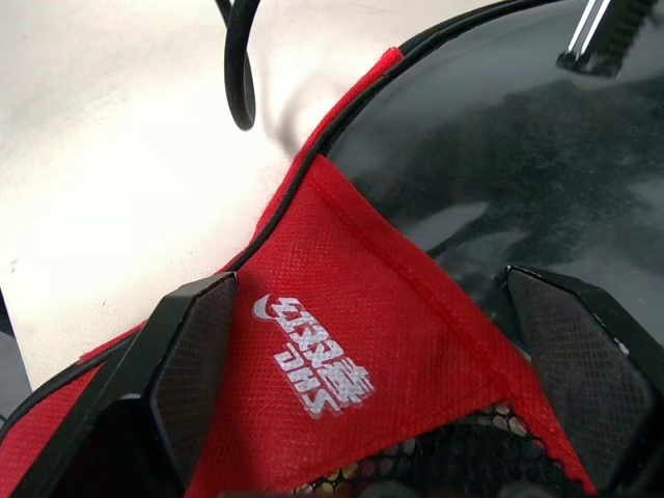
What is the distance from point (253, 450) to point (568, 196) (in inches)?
3.99

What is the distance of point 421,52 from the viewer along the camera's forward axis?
14.1 centimetres

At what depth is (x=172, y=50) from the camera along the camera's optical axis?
0.609ft

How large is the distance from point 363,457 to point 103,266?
104 mm

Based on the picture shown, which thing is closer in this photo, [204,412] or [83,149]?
[204,412]

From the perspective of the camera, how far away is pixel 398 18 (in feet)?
0.53

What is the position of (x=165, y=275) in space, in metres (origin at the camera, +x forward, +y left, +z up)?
(0.129, 0.051, -0.008)

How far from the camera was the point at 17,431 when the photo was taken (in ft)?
0.30

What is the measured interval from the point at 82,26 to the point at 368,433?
0.775 feet

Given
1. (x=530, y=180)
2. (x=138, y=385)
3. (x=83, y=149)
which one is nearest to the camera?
(x=138, y=385)

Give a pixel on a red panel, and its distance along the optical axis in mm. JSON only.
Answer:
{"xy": [311, 250], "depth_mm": 109}

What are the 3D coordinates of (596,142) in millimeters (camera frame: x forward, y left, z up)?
(115, -77, 30)

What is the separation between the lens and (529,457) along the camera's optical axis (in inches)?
3.14

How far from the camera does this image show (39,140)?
0.565 ft

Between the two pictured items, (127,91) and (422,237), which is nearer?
(422,237)

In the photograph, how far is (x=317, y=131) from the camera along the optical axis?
13.2 cm

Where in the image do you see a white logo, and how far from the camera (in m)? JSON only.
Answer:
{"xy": [313, 356], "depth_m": 0.093}

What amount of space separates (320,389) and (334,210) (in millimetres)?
50

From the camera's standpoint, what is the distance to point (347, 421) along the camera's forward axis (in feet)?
0.28
